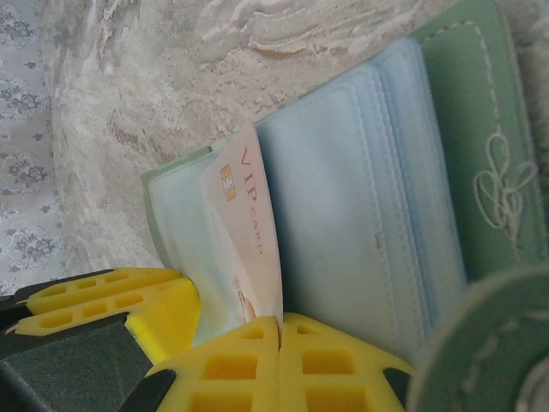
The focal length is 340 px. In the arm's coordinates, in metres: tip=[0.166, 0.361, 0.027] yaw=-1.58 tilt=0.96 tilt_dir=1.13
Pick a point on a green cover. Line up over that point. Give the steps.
Green cover: at (480, 129)
Going straight down, the gripper lands at: (314, 320)
Gap right in the image ≈ 0.044 m
Gap up in the image ≈ 0.052 m
Image right, in the arm's axes = (cos(yaw), sin(yaw)) = (cos(-1.58), sin(-1.58)) = (-0.009, -1.000)
Image up, in the arm's axes = (-sin(yaw), cos(yaw)) = (1.000, -0.009)
Move = gap right × image right + gap up × image up = 0.044 × (-0.009, -1.000) + 0.052 × (1.000, -0.009) = (0.052, -0.044) m
Goal = tip + move = (0.166, 0.361) + (0.052, -0.044) = (0.218, 0.317) m
Length of the move = √(0.052² + (-0.044)²) = 0.068 m
Lined up already (within 0.02 m)? 0.068 ≥ 0.02, so no
